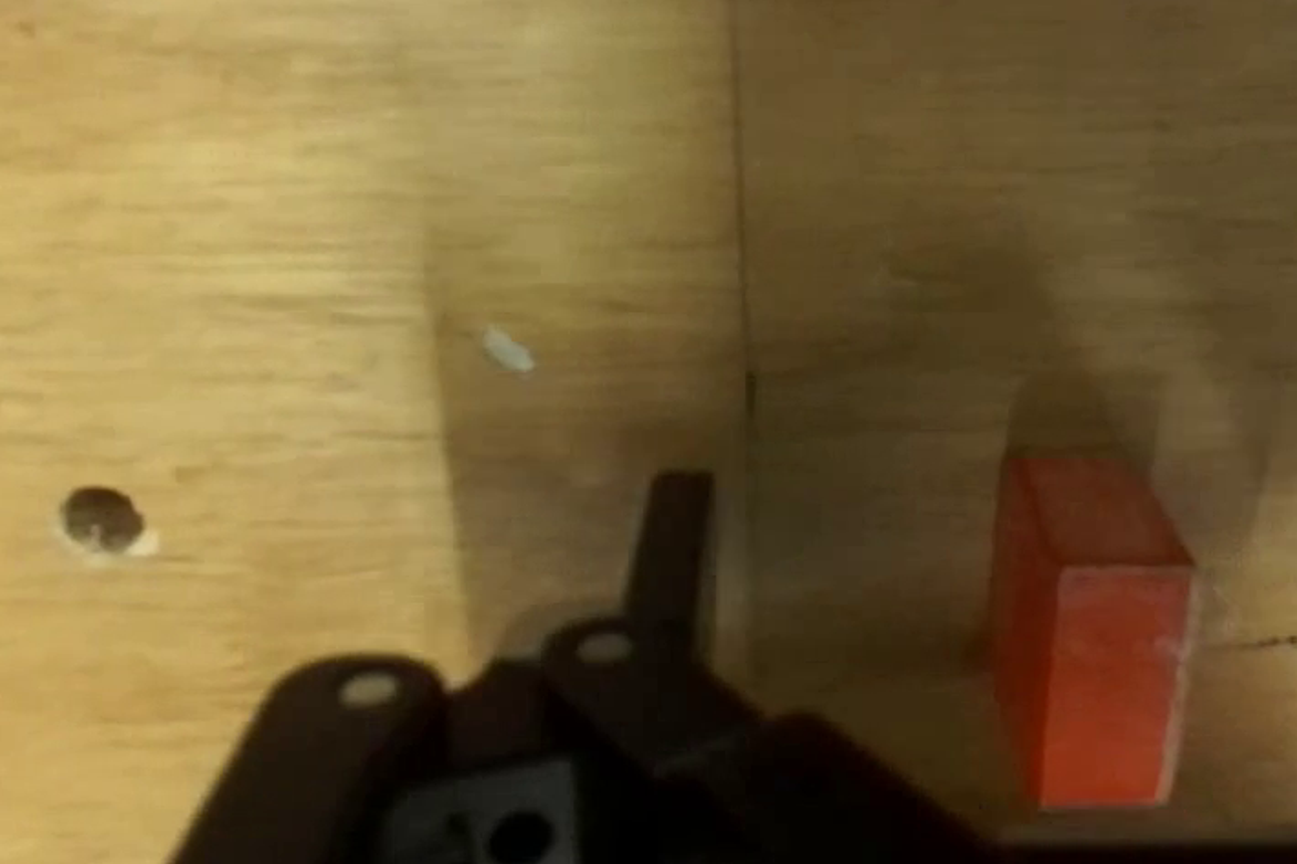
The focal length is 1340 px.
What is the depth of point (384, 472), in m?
0.163
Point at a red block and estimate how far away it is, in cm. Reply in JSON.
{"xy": [1091, 567], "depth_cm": 14.3}
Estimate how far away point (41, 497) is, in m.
0.162
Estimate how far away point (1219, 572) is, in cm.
17.6
